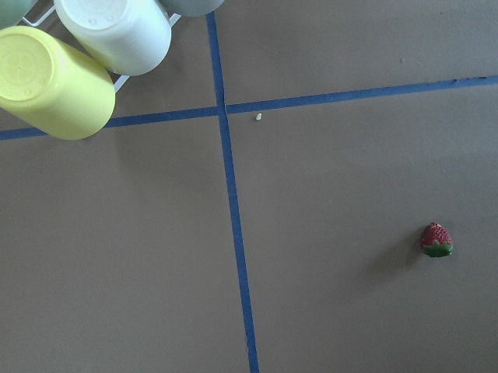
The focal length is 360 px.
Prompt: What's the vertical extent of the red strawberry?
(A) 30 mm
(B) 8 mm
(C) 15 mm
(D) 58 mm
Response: (A) 30 mm

